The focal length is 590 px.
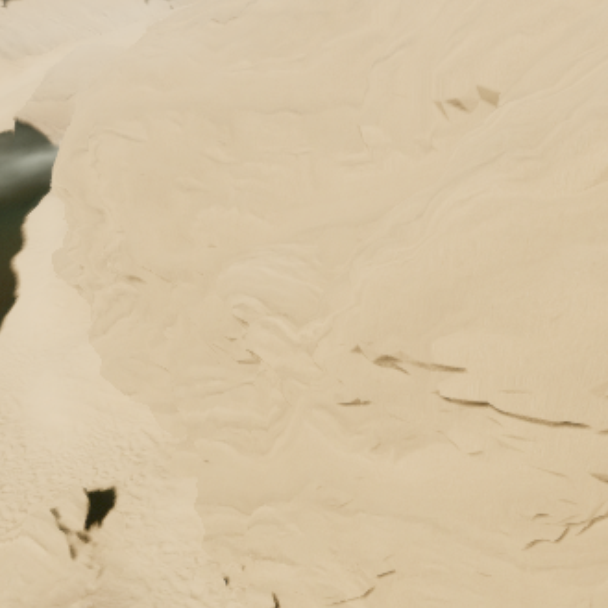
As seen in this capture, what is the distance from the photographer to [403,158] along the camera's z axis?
17.5 meters

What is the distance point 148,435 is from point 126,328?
4.77 metres

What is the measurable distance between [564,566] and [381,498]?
429 centimetres

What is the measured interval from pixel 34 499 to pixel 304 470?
10.6m

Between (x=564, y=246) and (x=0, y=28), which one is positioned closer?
(x=564, y=246)

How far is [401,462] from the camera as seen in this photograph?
1489 cm

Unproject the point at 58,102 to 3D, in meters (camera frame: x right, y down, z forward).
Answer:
(-18.38, -14.56, 45.15)

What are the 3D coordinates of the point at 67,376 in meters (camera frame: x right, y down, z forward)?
(-10.17, 3.14, 24.33)

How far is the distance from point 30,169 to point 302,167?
112ft

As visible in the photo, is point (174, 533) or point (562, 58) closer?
point (562, 58)

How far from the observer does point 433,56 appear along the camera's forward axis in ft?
55.3

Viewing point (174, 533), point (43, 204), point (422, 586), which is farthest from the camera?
point (43, 204)

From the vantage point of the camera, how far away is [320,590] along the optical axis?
14.2 metres

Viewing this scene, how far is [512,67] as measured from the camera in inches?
591

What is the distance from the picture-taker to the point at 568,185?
1186 cm

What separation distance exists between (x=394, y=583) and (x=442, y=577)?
53.8 inches

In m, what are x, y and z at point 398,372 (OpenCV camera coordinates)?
(2.25, 1.76, 14.60)

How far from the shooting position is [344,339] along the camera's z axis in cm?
1485

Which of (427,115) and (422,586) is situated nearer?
(422,586)

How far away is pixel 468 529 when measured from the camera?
13660 mm

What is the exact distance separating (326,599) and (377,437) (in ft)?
14.2

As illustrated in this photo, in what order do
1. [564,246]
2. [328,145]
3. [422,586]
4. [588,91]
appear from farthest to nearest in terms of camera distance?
[328,145] > [422,586] > [588,91] > [564,246]

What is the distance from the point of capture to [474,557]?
43.8 feet
